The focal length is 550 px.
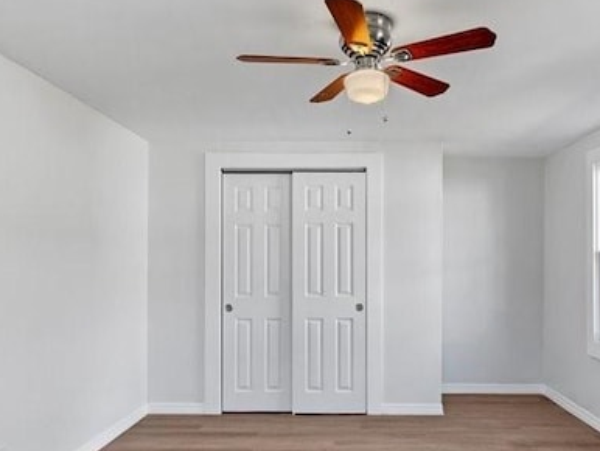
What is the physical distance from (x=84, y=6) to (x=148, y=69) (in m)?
0.73

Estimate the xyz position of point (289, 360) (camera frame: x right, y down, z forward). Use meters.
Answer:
(-0.08, 1.15, 4.70)

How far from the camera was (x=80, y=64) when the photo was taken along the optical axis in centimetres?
303

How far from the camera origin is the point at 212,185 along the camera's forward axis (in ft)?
15.5

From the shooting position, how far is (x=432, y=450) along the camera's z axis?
364cm

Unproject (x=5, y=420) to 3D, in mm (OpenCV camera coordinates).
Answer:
(-1463, 978, 2835)

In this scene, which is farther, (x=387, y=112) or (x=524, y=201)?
(x=524, y=201)

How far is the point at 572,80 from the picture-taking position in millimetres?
3065

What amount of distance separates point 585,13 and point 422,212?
251cm

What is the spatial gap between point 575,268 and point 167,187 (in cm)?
351

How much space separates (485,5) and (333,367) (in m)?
3.22

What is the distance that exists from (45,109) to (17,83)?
29cm

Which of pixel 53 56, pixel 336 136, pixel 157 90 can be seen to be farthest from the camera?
pixel 336 136

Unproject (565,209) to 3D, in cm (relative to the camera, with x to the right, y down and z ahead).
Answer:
(236, -14, 479)

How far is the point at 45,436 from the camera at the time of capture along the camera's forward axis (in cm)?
320

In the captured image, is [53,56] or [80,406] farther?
[80,406]

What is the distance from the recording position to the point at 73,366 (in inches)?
139

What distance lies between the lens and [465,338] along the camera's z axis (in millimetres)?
5255

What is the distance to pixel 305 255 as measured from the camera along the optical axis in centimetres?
469

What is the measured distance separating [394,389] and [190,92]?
112 inches

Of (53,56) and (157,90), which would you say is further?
(157,90)

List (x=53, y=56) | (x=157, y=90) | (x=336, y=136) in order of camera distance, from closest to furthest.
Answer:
(x=53, y=56)
(x=157, y=90)
(x=336, y=136)

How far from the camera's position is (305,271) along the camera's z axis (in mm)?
4678
